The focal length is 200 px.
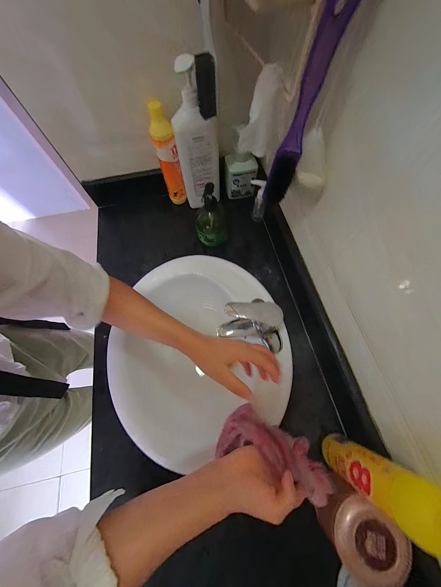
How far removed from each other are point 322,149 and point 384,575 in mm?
589

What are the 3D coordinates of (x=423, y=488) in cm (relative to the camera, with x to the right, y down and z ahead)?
(21.9, 21.1, 21.2)

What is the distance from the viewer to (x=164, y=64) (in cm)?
40.2

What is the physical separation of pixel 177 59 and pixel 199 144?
0.130 m

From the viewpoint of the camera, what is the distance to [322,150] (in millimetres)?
287

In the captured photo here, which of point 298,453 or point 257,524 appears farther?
point 257,524

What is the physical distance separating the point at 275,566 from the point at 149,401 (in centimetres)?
35.7

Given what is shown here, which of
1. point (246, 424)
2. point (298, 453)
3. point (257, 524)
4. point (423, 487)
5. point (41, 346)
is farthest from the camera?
point (41, 346)

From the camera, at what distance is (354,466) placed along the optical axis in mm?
279

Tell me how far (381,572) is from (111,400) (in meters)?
0.497

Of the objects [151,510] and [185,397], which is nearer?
[151,510]

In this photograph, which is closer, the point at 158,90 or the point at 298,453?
the point at 298,453

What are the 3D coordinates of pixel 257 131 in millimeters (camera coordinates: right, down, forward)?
(61, -267, 322)

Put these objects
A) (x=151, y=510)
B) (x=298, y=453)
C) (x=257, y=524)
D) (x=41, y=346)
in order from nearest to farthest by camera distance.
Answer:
1. (x=151, y=510)
2. (x=298, y=453)
3. (x=257, y=524)
4. (x=41, y=346)

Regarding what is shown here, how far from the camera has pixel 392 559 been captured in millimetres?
264

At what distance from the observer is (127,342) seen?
45.9 centimetres

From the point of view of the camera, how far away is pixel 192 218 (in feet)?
2.202

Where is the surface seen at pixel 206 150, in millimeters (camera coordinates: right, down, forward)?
(-34, -343, 469)

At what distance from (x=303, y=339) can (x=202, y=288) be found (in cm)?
27.7

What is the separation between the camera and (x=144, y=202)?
2.089 feet

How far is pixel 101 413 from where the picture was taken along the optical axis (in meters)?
0.412

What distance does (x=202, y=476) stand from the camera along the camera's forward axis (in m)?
0.271

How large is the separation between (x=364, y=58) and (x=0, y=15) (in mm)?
644
